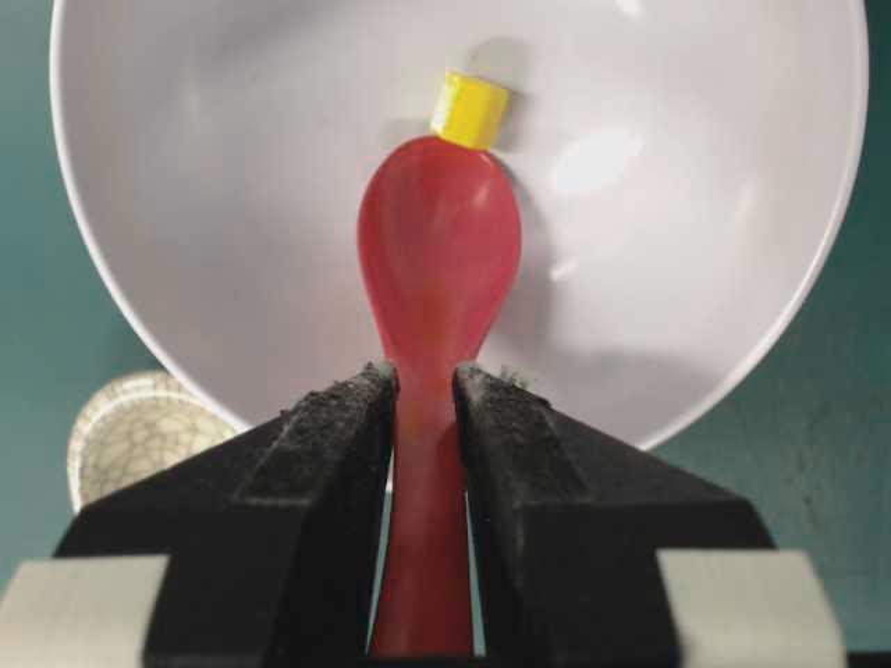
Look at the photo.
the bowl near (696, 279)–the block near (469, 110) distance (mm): 62
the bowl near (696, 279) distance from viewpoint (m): 0.19
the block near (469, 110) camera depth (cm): 20
